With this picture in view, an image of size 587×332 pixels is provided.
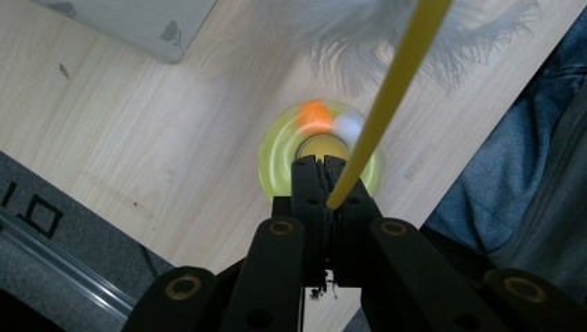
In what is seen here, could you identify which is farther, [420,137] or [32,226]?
[32,226]

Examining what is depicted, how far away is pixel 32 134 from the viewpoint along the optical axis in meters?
0.313

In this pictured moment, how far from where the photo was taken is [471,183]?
0.302 metres

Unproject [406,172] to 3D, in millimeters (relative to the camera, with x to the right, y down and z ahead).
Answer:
(106, 6, 283)

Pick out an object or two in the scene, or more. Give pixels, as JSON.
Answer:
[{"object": "orange ball", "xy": [314, 116]}, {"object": "thin yellow rod", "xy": [388, 97]}]

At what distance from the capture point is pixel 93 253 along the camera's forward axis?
1.024 meters

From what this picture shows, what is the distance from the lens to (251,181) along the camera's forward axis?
11.70 inches

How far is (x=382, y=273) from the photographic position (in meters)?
0.065

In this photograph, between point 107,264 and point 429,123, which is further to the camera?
point 107,264

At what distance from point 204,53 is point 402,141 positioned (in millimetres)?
206

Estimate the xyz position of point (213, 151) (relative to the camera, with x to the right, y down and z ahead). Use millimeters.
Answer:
(-79, -15, 297)

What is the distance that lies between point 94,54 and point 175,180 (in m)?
0.148

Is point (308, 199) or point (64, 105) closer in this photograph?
point (308, 199)

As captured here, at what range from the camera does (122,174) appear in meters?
0.309

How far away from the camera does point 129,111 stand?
30.0 cm

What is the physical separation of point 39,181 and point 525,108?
4.297ft

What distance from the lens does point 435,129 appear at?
0.906ft

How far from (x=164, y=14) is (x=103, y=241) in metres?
1.031
